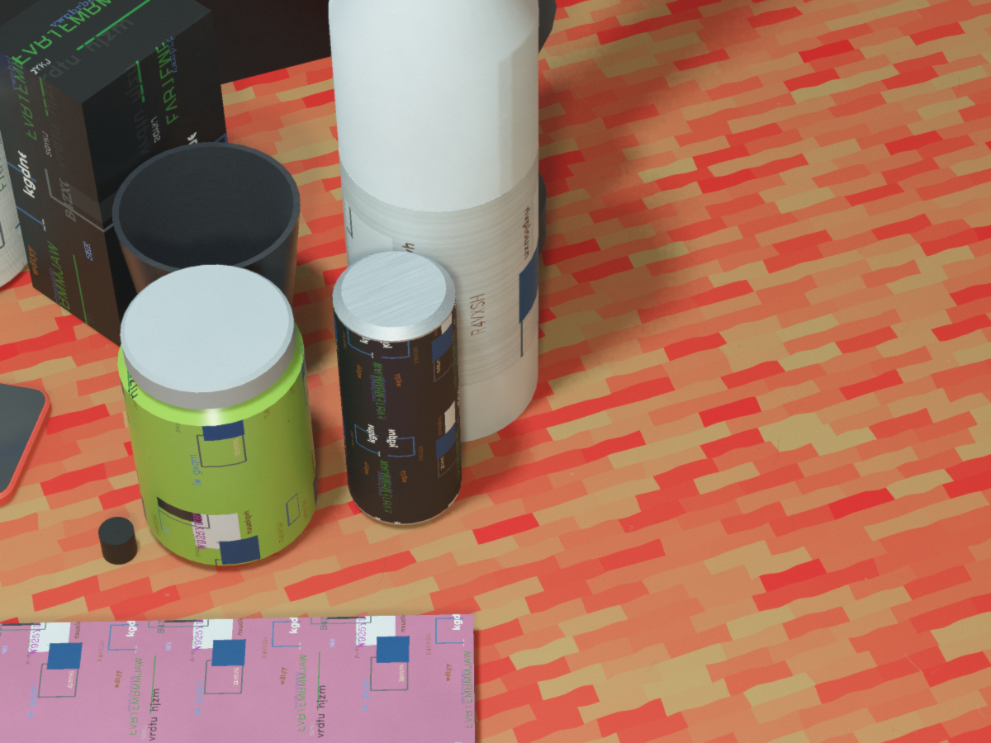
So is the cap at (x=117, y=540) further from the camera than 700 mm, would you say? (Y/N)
Y
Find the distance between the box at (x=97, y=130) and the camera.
1179 mm
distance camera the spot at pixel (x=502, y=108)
1095 mm
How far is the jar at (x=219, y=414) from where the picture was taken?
1115 mm
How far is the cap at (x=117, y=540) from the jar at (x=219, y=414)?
107 mm
